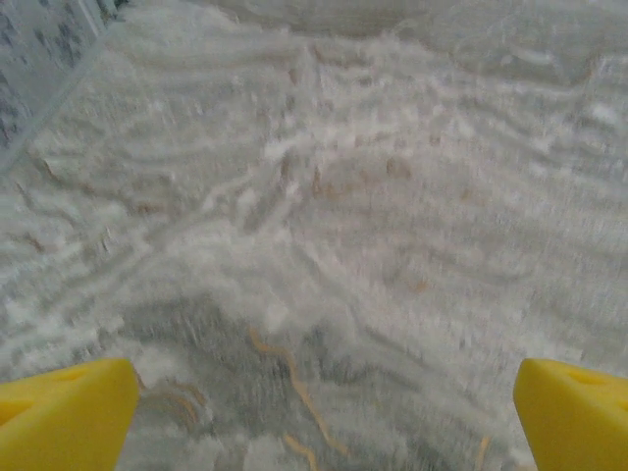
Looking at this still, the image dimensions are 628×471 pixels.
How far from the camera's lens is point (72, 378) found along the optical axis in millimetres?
80

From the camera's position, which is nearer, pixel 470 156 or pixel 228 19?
pixel 470 156

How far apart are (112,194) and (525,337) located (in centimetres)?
22.4

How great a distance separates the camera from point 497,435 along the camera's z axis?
142mm

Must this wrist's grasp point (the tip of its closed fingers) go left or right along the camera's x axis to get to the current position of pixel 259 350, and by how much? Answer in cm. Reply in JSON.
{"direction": "left", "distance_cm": 2.7}

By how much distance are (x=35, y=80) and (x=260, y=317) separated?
0.332 m

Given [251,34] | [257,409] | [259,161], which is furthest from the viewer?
[251,34]

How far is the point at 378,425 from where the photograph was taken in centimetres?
14.6

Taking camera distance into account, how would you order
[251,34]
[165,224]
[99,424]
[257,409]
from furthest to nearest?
[251,34], [165,224], [257,409], [99,424]

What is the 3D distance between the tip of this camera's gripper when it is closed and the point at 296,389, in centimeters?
6.8

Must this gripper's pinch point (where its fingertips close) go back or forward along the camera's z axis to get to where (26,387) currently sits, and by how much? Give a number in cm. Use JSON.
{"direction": "back", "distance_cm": 1.8}

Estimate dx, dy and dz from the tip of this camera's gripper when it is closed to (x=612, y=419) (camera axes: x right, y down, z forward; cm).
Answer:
(4.8, -0.4, -2.9)

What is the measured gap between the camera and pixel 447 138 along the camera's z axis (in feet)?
0.765

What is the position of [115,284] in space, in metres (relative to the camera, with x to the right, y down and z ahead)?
(-0.099, 0.023, 0.186)

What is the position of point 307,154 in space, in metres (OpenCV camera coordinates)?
(-0.007, -0.049, 0.230)

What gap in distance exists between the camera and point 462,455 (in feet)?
0.455

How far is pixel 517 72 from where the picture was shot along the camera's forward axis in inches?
10.58

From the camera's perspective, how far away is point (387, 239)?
19.3cm

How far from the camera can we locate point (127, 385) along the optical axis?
9.1cm

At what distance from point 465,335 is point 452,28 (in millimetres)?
256

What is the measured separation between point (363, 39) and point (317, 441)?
283 mm

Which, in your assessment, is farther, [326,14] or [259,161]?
[326,14]

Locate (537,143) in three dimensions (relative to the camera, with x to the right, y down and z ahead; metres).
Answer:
(0.130, -0.055, 0.228)

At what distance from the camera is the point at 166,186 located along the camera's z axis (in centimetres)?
22.1

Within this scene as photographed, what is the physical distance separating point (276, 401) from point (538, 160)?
0.632 feet

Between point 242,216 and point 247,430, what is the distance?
0.343 ft

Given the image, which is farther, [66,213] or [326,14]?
[326,14]
